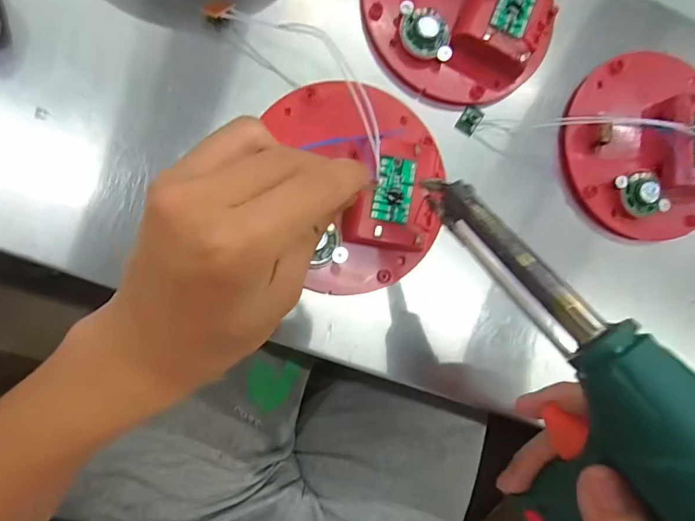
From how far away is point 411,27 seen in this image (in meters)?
0.263

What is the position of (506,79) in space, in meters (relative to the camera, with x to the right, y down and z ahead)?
(0.096, -0.110, 0.277)

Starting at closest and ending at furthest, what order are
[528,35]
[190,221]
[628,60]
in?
[190,221]
[528,35]
[628,60]

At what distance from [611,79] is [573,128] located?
0.157 feet

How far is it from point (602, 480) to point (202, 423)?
0.284 meters

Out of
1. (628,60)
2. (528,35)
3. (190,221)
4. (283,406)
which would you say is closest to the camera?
(190,221)

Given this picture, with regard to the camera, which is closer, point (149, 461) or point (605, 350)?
point (605, 350)

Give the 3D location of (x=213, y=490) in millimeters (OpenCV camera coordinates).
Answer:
(-116, 197, 328)

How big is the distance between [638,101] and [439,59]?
5.53 inches

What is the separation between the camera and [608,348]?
0.154 meters

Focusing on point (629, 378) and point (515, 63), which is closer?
point (629, 378)

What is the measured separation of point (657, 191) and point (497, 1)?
0.153 m

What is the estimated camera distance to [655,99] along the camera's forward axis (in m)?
0.303

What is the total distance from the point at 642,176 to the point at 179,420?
0.378m

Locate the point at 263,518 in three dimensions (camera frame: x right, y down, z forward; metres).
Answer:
(-0.075, 0.230, 0.342)

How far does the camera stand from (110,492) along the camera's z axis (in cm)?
30.3

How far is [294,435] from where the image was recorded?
42.3 centimetres

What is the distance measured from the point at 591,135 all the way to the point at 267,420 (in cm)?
32.8

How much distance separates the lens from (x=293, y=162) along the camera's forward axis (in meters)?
0.172

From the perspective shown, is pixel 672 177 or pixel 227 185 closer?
pixel 227 185

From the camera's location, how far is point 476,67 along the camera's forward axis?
27.1 cm

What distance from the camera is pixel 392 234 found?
23.7cm

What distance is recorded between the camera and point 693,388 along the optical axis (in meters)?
0.148
